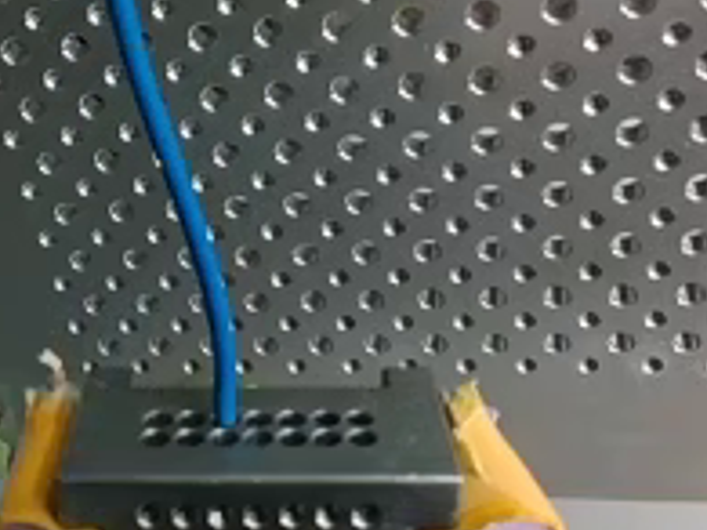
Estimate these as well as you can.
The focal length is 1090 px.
[request] depth check: the dark grey connector block located at column 266, row 477 beyond the point at column 643, row 38?
[reply] no
[request] Find the distance between the point at column 342, row 190 and the camera.
[reply] ~0.349 m
[request] What's the 3D distance the dark grey connector block located at column 266, row 477 to the point at column 291, row 314?
[reply] ~0.272 m
[request] I want the one farther from the camera, the point at column 74, row 92 or the point at column 636, row 448.
[reply] the point at column 636, row 448
[request] Is the point at column 291, row 314 less than 0.2 m from the camera?
[reply] no
[request] Kindly provide the distance between the point at column 643, row 38 and the point at column 502, row 215.
[reply] ~0.069 m
[request] distance camera the point at column 502, row 215
[reply] ~0.349 m
